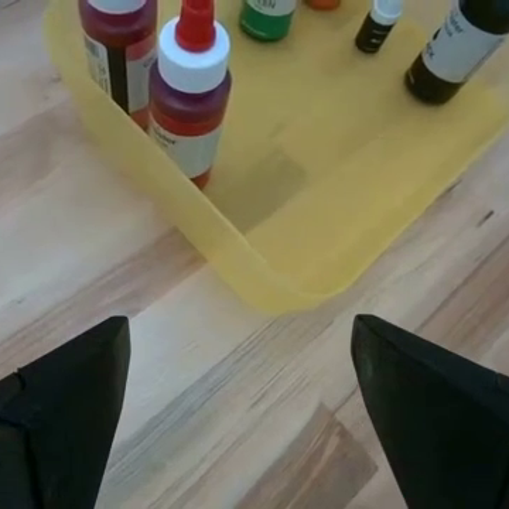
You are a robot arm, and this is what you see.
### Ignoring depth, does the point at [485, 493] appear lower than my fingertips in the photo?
Yes.

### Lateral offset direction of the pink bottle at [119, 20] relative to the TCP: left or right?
Left.

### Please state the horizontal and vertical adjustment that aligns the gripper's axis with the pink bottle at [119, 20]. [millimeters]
45 mm to the left, then 84 mm up.

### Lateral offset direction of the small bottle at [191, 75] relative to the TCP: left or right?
Left.

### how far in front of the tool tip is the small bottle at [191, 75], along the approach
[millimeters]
84 mm.

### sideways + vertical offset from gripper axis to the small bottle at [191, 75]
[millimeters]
15 mm to the left, then 61 mm up.

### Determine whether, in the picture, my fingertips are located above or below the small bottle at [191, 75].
Below.

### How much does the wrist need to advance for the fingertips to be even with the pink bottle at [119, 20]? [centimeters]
11.4 cm.

